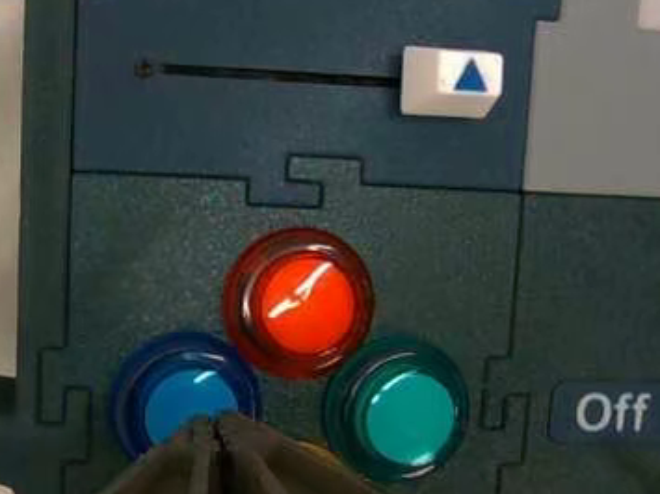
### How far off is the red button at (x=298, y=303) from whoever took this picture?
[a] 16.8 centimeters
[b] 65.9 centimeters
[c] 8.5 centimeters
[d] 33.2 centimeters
[a] 16.8 centimeters

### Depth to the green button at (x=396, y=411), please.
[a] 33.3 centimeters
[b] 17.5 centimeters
[b] 17.5 centimeters

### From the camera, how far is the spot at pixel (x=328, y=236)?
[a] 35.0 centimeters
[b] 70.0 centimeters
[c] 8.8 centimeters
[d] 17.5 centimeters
[d] 17.5 centimeters

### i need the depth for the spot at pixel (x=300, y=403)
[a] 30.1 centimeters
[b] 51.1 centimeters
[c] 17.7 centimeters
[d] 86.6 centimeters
[c] 17.7 centimeters

